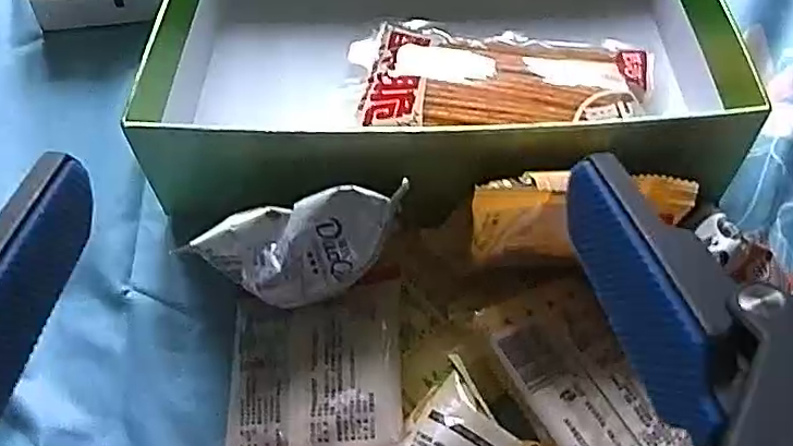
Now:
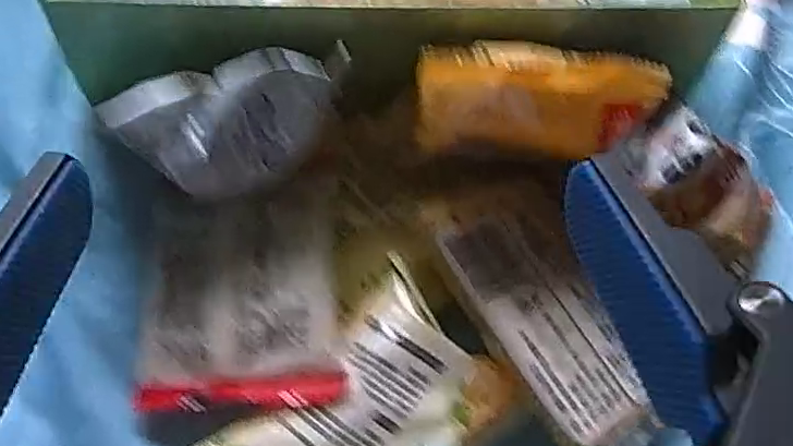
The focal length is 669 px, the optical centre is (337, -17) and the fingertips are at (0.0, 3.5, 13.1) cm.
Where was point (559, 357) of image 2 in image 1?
[598, 438]
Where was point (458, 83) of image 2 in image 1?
[506, 207]
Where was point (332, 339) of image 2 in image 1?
[398, 430]
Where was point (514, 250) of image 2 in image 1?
[559, 346]
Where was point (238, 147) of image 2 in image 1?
[308, 260]
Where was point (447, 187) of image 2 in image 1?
[498, 292]
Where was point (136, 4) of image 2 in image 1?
[212, 131]
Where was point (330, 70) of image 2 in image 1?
[391, 194]
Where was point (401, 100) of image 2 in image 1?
[455, 218]
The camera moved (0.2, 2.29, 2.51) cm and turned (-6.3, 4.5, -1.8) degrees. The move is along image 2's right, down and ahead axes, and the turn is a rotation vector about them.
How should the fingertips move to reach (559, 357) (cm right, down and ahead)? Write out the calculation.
Match in image 1: (598, 438)
Lens distortion: too large to triangulate
Estimated depth ≈ 17.1 cm
Right of the camera ≈ 6.7 cm
Down from the camera ≈ 11.2 cm
From the fingertips = (right, down, depth) - fingertips = (6.7, 11.2, 17.1) - (0.0, 3.5, 13.1) = (6.7, 7.7, 4.0) cm
If I closed now, would that point be between the fingertips? no
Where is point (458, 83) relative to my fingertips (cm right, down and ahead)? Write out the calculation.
Match in image 1: (506, 207)
Lens distortion: too large to triangulate
Estimated depth ≈ 19.0 cm
Right of the camera = (x - centre x) · depth / focal length = (458 - 337) · 19.0 / 669 = 3.4 cm
Down from the camera = (y - centre y) · depth / focal length = (83 - (-17)) · 19.0 / 669 = 2.8 cm
From the fingertips = (right, down, depth) - fingertips = (3.4, 2.8, 19.0) - (0.0, 3.5, 13.1) = (3.4, -0.7, 5.9) cm
If I closed now, would that point be between the fingertips? no
